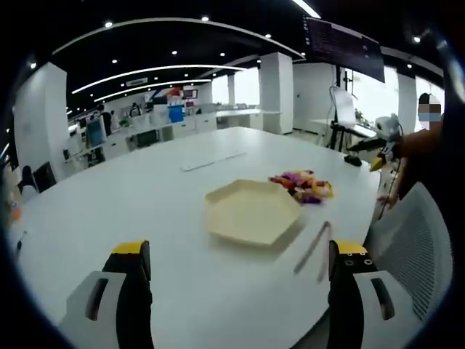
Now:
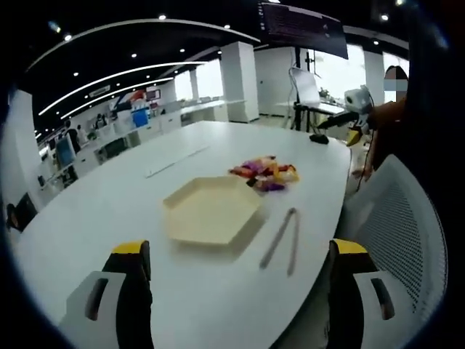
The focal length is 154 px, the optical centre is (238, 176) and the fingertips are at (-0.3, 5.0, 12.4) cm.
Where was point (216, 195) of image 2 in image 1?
[258, 199]
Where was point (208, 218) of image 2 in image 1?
[249, 219]
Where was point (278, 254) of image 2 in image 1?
[311, 262]
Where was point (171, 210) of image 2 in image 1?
[212, 206]
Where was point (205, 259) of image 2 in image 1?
[243, 257]
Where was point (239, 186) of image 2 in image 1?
[280, 193]
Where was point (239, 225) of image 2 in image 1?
[281, 229]
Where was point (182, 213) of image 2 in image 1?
[223, 210]
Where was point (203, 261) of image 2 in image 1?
[242, 259]
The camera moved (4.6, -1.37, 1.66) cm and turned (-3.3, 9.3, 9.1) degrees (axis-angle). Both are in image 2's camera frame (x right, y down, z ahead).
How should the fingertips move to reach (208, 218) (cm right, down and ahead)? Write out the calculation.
Match in image 1: (249, 219)
Lens distortion: too large to triangulate
Estimated depth ≈ 30.8 cm
Right of the camera ≈ -6.3 cm
Down from the camera ≈ 8.8 cm
Offset = (right, down, depth) − fingertips = (-6.3, 8.8, 30.8) − (-0.3, 5.0, 12.4) = (-6.0, 3.8, 18.4) cm
Between the fingers? no
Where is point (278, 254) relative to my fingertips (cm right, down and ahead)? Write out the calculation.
Match in image 1: (311, 262)
Lens distortion: too large to triangulate
Estimated depth ≈ 22.7 cm
Right of the camera ≈ 6.7 cm
Down from the camera ≈ 13.1 cm
Offset = (right, down, depth) − fingertips = (6.7, 13.1, 22.7) − (-0.3, 5.0, 12.4) = (7.0, 8.1, 10.3) cm
Between the fingers? no
